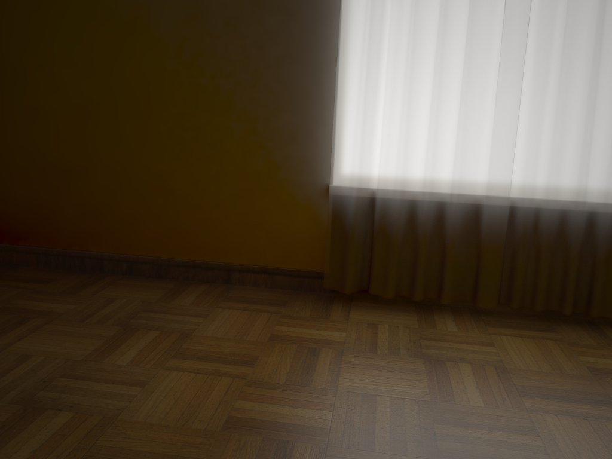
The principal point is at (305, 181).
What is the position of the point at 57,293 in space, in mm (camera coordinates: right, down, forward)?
(-1021, 456, 2164)

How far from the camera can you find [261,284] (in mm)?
2343

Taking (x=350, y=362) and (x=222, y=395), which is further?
(x=350, y=362)

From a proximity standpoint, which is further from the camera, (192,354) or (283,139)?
(283,139)

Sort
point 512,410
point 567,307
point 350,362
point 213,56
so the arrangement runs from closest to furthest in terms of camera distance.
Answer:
point 512,410 < point 350,362 < point 567,307 < point 213,56

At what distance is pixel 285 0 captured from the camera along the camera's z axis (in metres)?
2.19

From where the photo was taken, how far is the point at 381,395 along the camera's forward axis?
1472 mm

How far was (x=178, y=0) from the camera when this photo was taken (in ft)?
7.39

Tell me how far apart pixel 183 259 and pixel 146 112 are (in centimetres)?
68

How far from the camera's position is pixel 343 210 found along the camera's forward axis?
217cm

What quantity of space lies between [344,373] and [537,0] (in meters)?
1.53

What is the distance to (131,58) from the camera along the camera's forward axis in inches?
91.1

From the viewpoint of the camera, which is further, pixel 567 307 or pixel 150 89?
pixel 150 89

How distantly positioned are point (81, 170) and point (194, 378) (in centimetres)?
129

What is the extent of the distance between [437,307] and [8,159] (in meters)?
2.05

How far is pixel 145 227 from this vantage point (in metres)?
2.40

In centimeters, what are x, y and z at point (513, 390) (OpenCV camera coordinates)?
(60, 61, 153)

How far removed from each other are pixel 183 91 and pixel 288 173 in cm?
58

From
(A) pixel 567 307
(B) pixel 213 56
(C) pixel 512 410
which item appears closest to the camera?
(C) pixel 512 410

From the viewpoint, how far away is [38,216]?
2469mm

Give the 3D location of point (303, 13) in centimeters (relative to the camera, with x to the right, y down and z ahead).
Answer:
(-1, -70, 218)

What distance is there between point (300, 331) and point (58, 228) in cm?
131

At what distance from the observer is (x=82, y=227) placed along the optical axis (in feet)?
8.02
